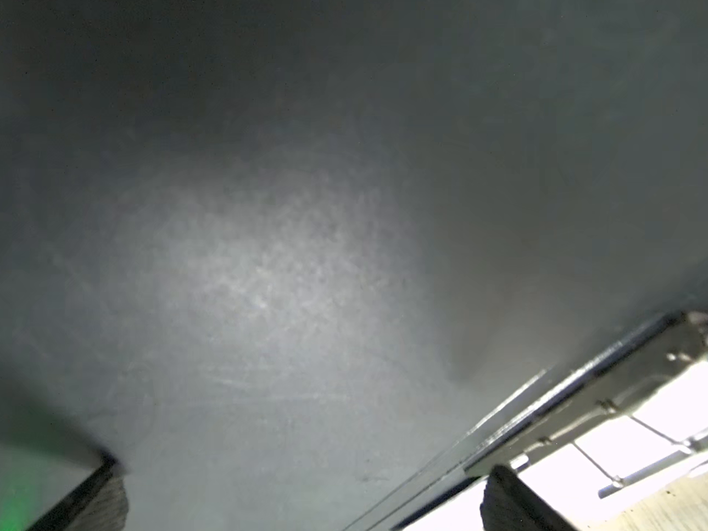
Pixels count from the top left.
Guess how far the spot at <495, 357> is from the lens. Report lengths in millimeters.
approximately 96 mm
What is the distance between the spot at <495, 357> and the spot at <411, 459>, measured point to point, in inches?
approximately 2.6 in
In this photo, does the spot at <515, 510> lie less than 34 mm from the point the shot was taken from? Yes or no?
no
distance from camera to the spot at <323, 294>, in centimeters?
approximately 6.1 cm
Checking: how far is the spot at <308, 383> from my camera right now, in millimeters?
approximately 81 mm
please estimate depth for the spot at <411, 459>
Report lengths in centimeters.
approximately 13.9 cm
